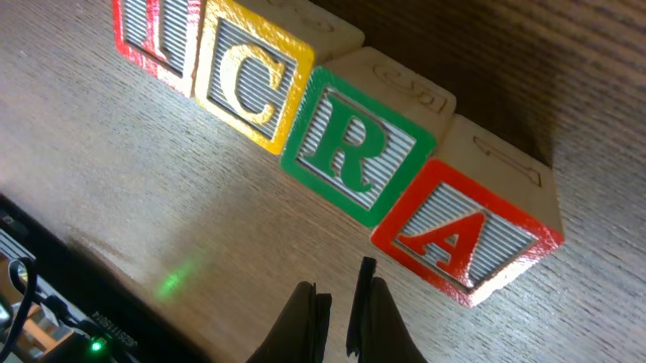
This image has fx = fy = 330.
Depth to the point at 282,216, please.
141 mm
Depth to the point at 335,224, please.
128 mm
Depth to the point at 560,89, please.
75 mm
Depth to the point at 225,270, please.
184 mm
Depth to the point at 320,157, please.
79 mm
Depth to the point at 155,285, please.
241 mm
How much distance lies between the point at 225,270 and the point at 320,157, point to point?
130 mm
